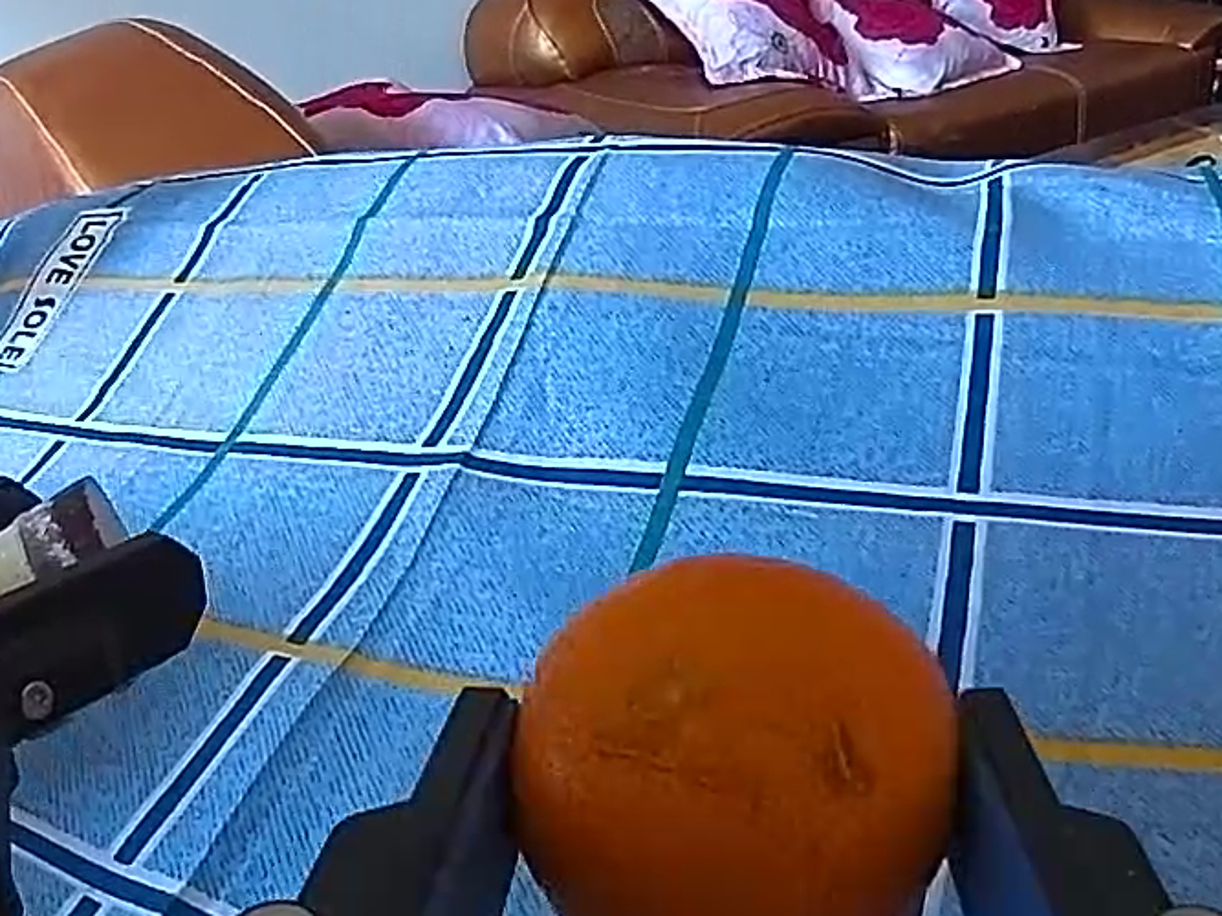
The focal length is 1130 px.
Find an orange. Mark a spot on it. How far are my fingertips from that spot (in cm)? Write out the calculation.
Where the fingertips would meet: pixel (733, 734), depth ≈ 12.9 cm
Orange: pixel (735, 737), depth ≈ 9.7 cm
Forward = object depth - fingertip depth = 9.7 - 12.9 = -3.2 cm
Right of the fingertips ≈ 0.0 cm
Down from the fingertips ≈ -0.9 cm
Distance = sqrt(forward^2 + right^2 + down^2) = sqrt((-3.2)^2 + 0.0^2 + (-0.9)^2) = 3.3 cm
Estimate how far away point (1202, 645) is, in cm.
23.2
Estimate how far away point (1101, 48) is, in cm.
287.5
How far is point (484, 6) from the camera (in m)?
2.466
